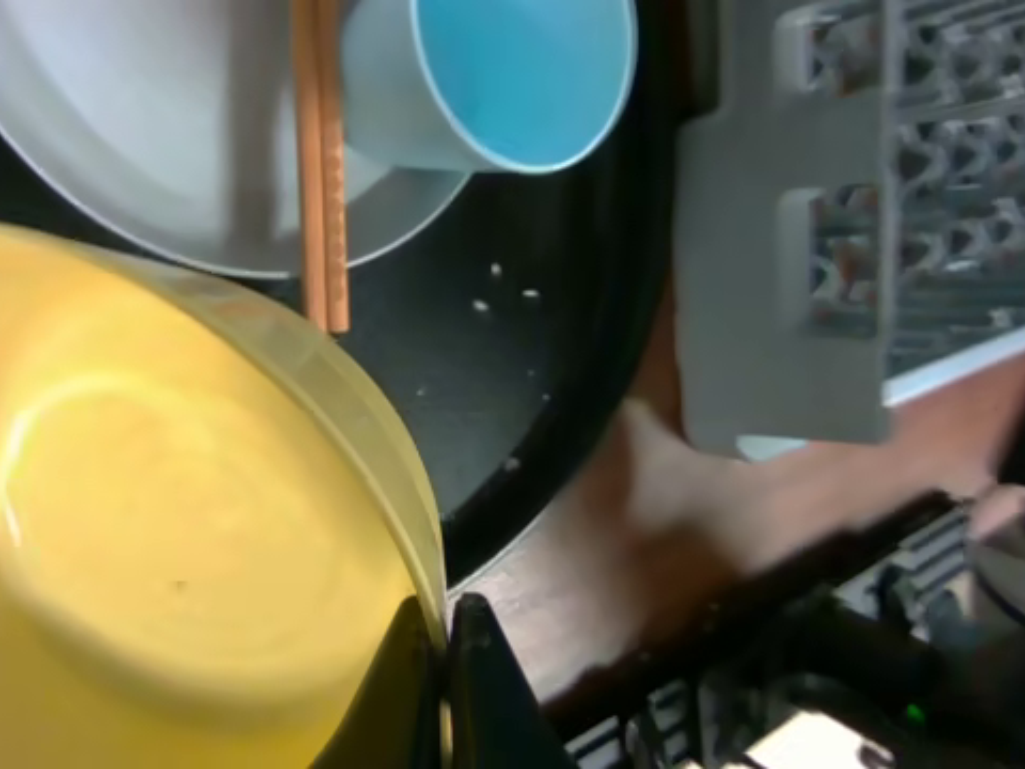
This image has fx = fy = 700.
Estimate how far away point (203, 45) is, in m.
0.232
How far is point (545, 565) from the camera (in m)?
0.339
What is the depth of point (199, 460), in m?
0.134
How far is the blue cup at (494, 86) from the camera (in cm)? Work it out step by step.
True span ≈ 9.0 cm
Opposite edges: (344, 86), (628, 86)
Span in the image = 628 − 344 = 284 px
Distance = focal length × true span / span in the image = 700 × 9.0 / 284 = 22.2 cm
